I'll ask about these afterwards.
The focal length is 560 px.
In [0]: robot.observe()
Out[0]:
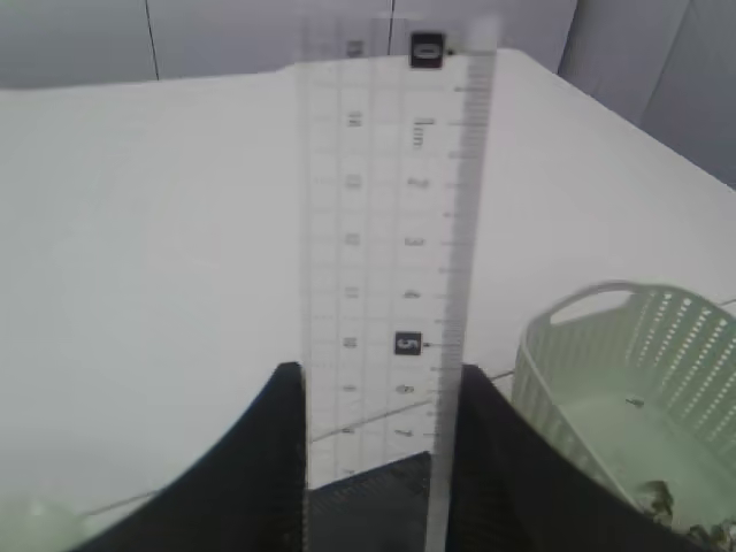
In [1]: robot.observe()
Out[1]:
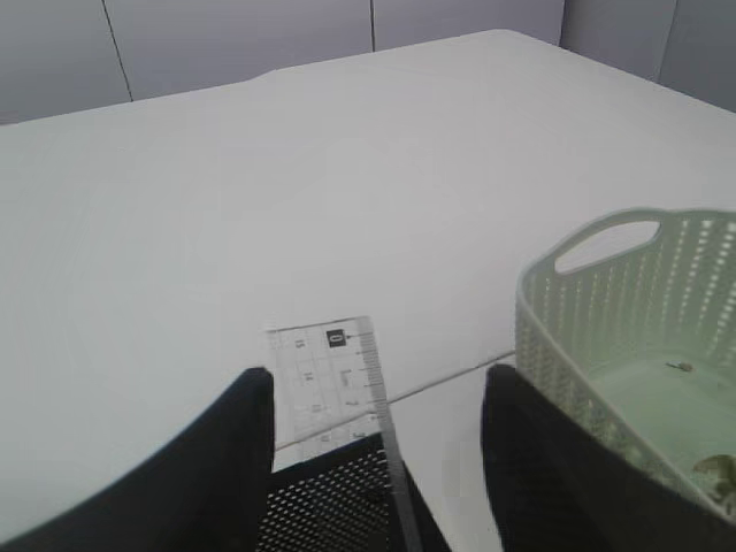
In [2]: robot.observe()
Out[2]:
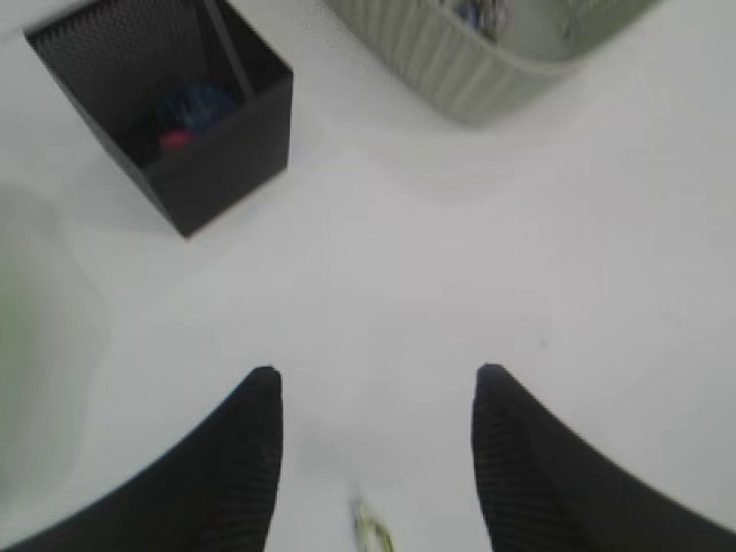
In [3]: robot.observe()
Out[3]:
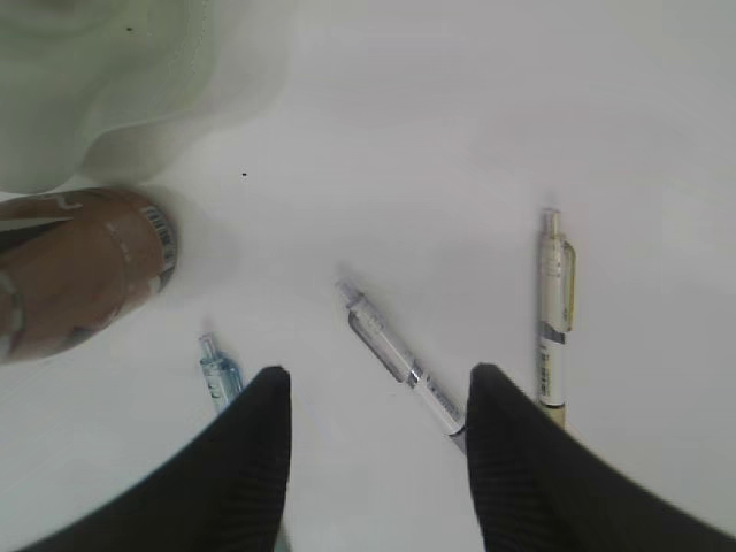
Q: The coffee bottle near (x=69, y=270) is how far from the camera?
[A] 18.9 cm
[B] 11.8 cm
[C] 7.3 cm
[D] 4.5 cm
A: A
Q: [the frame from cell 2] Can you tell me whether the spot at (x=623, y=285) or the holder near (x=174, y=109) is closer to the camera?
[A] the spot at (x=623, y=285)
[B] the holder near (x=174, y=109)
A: B
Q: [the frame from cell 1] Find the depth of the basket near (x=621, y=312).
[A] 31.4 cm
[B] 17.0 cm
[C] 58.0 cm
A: A
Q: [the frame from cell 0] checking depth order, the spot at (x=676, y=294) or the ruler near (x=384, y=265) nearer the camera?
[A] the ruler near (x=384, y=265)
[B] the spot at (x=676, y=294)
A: A
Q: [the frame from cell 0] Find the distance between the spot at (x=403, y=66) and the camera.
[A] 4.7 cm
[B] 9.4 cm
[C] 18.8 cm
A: B
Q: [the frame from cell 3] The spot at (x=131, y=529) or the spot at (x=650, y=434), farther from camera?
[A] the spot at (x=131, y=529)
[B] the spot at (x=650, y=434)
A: B
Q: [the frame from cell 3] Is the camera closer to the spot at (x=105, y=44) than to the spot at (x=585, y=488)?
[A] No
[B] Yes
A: A
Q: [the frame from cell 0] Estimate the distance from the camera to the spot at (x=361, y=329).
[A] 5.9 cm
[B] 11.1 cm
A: B
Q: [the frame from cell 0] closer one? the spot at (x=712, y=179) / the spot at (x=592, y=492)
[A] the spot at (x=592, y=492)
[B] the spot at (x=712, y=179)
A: A
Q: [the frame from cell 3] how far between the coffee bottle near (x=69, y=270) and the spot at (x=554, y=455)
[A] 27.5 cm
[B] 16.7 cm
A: B
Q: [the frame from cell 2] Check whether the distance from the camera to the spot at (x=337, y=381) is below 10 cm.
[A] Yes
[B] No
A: B
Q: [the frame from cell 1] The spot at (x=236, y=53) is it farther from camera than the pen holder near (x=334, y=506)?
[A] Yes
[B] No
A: A
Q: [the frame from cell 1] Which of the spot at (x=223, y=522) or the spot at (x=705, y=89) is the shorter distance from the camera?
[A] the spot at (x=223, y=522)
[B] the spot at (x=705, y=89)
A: A
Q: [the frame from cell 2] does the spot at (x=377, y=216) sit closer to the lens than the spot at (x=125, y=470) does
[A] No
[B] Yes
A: A
